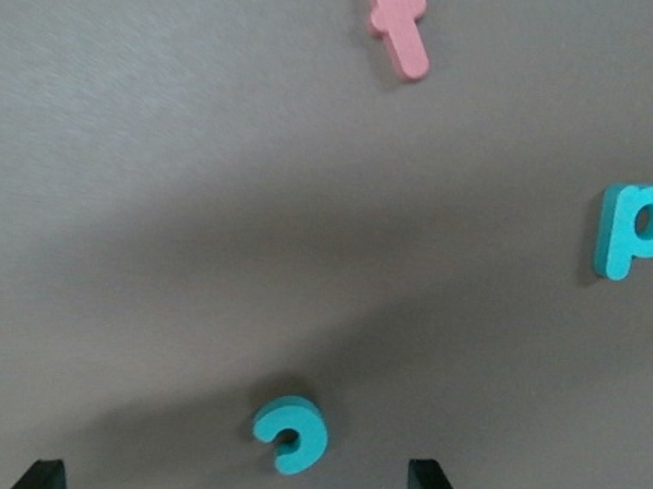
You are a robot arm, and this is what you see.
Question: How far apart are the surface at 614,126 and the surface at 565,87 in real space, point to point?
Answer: 0.9 inches

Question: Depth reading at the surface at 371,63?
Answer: 7.1 inches

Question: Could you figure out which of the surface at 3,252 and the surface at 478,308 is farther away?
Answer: The surface at 478,308

